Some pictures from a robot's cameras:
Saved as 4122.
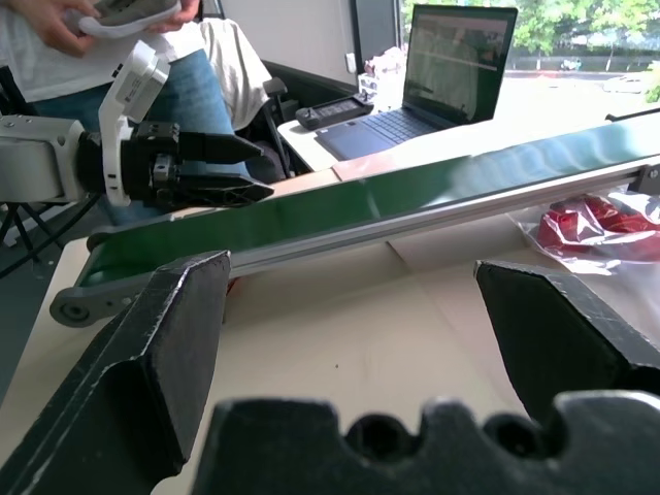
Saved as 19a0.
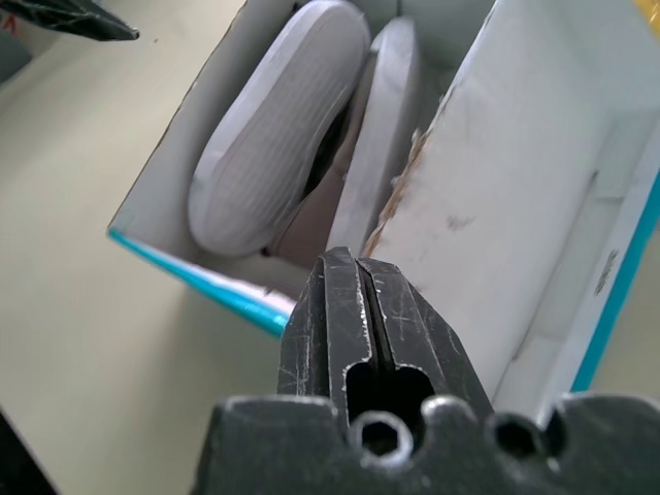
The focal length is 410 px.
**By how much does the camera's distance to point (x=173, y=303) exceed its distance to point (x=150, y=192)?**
Roughly 5.6 cm

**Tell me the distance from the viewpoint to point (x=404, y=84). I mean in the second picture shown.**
Roughly 19.8 cm

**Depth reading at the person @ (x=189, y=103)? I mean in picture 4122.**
Roughly 69.7 cm

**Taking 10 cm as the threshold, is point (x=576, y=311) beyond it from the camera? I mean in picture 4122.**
No

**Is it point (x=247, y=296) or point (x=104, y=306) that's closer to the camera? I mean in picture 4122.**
Point (x=104, y=306)

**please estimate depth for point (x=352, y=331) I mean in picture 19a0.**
Roughly 6.3 cm

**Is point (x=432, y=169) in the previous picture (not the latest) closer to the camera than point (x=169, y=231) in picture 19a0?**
No

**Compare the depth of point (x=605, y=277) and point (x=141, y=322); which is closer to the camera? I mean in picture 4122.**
Point (x=141, y=322)

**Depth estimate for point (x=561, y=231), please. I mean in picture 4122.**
Roughly 35.6 cm

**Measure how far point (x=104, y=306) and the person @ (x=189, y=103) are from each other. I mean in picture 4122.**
Roughly 47.1 cm

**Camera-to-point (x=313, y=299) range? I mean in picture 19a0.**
Roughly 7.3 cm

